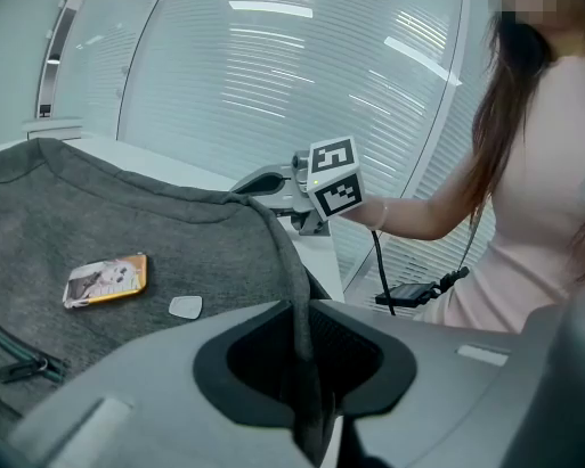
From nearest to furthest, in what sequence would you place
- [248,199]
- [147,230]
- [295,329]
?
1. [295,329]
2. [147,230]
3. [248,199]

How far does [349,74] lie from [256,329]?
57.9cm

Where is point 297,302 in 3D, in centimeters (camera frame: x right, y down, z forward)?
(0.3, 4.7, 11.3)

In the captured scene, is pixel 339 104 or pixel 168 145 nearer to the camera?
pixel 339 104

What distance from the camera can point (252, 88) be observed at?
0.39 m

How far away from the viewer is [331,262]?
28.6 cm

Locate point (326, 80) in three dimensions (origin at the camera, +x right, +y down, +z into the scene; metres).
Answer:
(0.092, -0.421, 0.360)

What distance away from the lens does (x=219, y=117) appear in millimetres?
434

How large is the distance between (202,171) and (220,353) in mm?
544

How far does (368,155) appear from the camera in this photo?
0.44 m

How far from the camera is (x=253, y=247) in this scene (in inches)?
6.24

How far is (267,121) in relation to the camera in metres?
0.43

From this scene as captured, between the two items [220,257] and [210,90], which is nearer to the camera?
[220,257]

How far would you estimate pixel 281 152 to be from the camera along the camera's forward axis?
467 mm

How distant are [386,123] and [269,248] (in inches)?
19.57

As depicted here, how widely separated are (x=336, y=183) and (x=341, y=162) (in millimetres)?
26

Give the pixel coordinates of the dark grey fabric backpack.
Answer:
(107, 215)

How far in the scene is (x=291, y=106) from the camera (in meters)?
0.41

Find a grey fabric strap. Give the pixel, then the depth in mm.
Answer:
(291, 272), 130 mm
